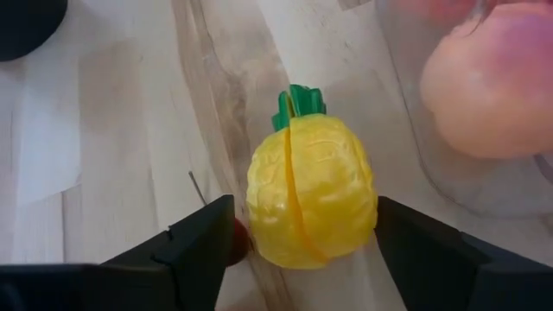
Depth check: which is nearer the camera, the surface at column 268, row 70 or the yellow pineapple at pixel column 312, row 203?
The yellow pineapple at pixel column 312, row 203 is closest.
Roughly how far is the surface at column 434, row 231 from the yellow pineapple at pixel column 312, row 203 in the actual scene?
My estimate is 34 mm.
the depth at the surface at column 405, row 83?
The depth is 141 mm.
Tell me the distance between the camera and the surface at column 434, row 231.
About 74 mm.
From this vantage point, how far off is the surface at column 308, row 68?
It's 156 mm away.
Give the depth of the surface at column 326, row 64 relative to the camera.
The surface at column 326, row 64 sits about 155 mm away.
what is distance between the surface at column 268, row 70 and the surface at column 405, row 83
I'd say 74 mm.
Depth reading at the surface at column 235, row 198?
That's 139 mm.
